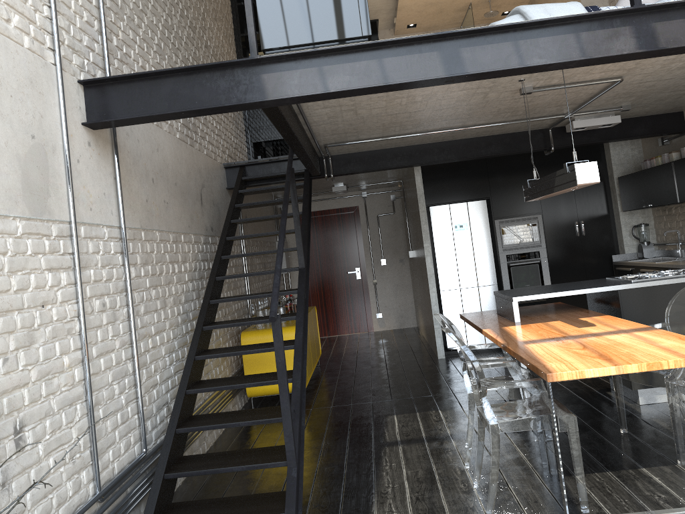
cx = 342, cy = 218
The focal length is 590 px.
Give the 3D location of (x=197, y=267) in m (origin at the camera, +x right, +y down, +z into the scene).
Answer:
(-1.21, 0.41, 4.94)

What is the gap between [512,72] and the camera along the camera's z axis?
10.3ft

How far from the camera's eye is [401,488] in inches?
137

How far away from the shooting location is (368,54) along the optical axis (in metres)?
3.17

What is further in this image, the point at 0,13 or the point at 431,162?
the point at 431,162

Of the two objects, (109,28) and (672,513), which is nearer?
(672,513)

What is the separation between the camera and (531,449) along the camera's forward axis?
386 centimetres

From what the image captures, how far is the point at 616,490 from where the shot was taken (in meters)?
3.12

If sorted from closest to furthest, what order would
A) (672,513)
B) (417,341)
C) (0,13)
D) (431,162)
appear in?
(0,13) → (672,513) → (431,162) → (417,341)

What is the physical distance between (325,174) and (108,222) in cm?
319

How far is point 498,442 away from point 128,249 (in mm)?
2355

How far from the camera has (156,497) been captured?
118 inches

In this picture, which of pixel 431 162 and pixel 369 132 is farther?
pixel 431 162

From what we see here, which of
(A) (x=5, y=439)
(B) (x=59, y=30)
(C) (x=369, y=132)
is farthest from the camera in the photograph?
(C) (x=369, y=132)

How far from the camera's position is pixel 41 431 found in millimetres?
2450

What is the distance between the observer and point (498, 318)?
4.87 m

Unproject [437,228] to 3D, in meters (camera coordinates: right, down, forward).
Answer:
(1.20, 0.13, 7.44)

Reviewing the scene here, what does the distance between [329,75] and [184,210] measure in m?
2.14

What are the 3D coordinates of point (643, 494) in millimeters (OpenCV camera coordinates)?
(1549, 1420, 3042)

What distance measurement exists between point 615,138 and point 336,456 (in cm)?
440

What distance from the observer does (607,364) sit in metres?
2.84

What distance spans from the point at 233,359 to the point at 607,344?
3.62 m

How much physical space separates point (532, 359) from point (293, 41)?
214 cm
